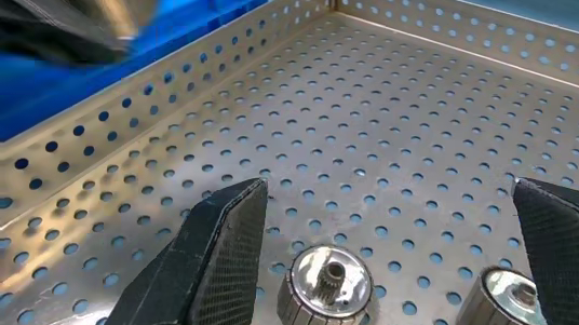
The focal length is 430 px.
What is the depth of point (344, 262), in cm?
18.2
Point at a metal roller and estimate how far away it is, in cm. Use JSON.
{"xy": [325, 293], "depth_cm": 16.8}
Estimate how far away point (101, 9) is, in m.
0.115
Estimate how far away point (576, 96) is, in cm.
30.9
